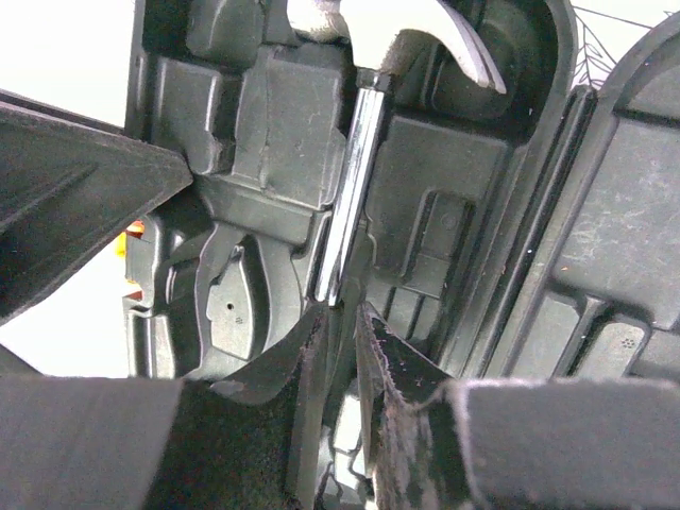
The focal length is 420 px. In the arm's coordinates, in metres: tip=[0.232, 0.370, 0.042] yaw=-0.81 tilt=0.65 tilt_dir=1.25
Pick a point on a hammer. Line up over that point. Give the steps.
Hammer: at (352, 191)
Spot straight below the gripper: (357, 293)
Gap right in the image ≈ 0.001 m
Gap up in the image ≈ 0.042 m
Image right, in the arm's axes = (cos(yaw), sin(yaw)) = (cos(-0.81), sin(-0.81)) = (0.689, -0.724)
Image up, in the arm's axes = (-sin(yaw), cos(yaw)) = (0.724, 0.689)
Move = gap right · image right + gap up · image up = 0.001 · (0.689, -0.724) + 0.042 · (0.724, 0.689) = (0.031, 0.028) m
Goal = tip + move = (0.232, 0.370) + (0.031, 0.028) = (0.263, 0.398) m
Length of the move = √(0.031² + 0.028²) = 0.042 m
Already lined up (within 0.02 m)? 0.042 ≥ 0.02, so no
